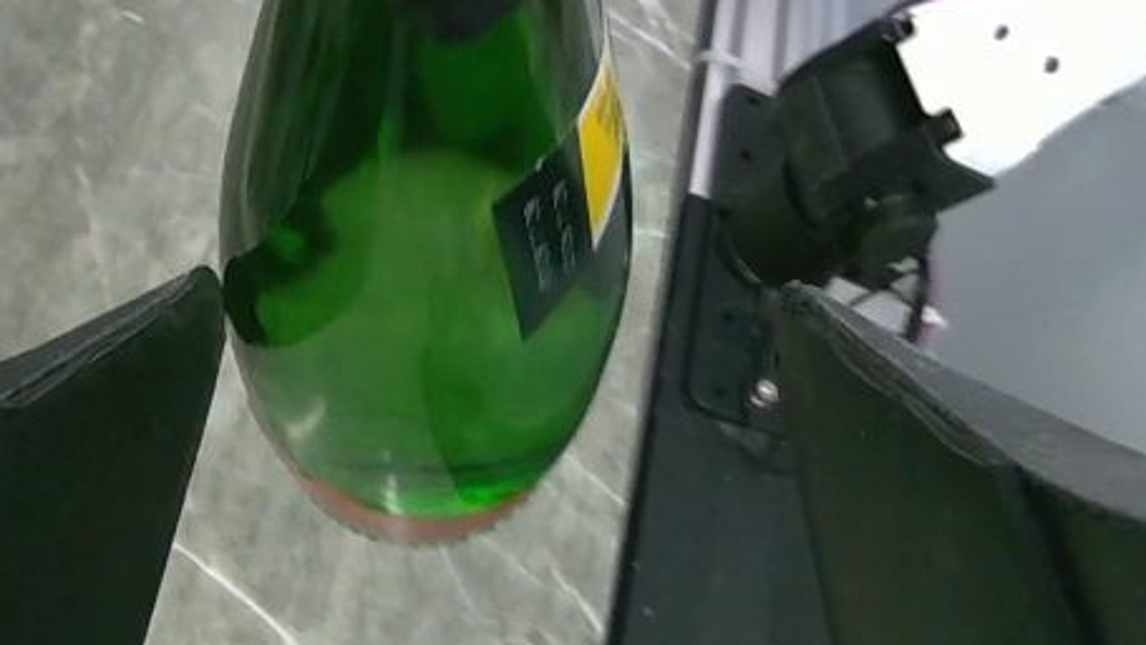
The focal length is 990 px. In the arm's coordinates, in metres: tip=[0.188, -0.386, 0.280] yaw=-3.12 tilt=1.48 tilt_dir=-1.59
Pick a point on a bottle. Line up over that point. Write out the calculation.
Bottle: at (424, 202)
Spot straight below the gripper: (496, 302)
Gap right in the picture ≈ -0.019 m
Gap up in the picture ≈ -0.008 m (measured parallel to the ground, though from here the point appears above the landing spot)
Picture right, in the arm's axes = (cos(yaw), sin(yaw)) = (cos(-3.12), sin(-3.12)) = (-1.000, -0.022)
Picture up, in the arm's axes = (-sin(yaw), cos(yaw)) = (0.022, -1.000)
Move = gap right * picture right + gap up * picture up = -0.019 * (-1.000, -0.022) + (-0.008) * (0.022, -1.000) = (0.019, 0.008) m
Target = tip + move = (0.188, -0.386) + (0.019, 0.008) = (0.207, -0.378) m
Distance to move = sqrt(0.019^2 + 0.008^2) = 0.021 m
Lined up to begin with (within 0.02 m)? 0.021 >= 0.02, so no
